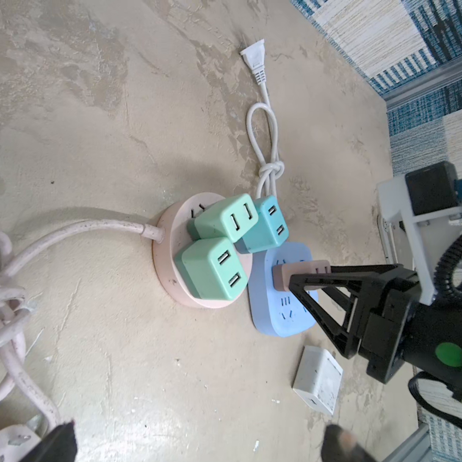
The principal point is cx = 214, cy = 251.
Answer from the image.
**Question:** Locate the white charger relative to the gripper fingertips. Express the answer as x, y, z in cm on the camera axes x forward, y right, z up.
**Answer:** (24.6, 14.4, -9.8)

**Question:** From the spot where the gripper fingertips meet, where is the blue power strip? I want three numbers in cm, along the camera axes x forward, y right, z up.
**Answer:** (21.9, 9.1, -2.4)

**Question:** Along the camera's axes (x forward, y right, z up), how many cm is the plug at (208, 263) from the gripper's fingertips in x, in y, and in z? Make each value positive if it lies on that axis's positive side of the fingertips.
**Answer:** (10.5, 0.7, 3.9)

